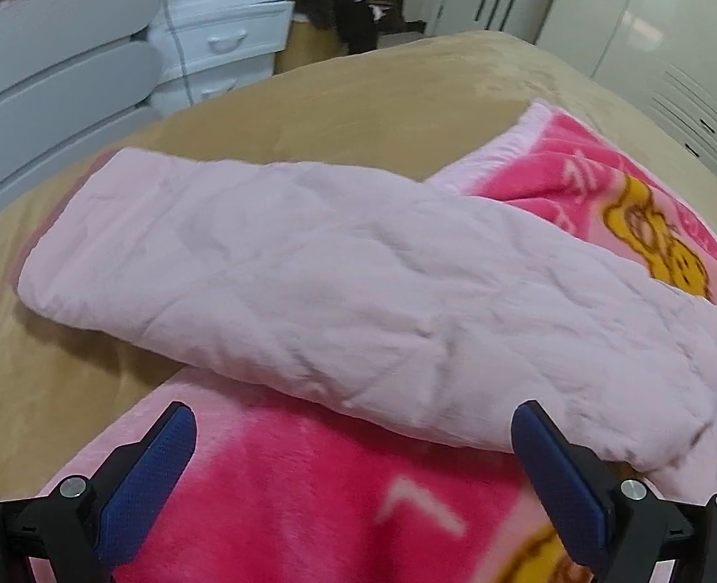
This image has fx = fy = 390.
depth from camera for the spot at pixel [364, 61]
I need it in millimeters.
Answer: 511 millimeters.
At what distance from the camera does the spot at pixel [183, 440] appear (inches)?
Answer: 4 inches.
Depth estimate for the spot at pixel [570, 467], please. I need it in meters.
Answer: 0.08 meters.
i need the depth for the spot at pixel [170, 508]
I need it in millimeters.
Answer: 125 millimeters.
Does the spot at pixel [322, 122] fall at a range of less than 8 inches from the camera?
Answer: No.
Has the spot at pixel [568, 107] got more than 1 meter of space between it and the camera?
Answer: No.
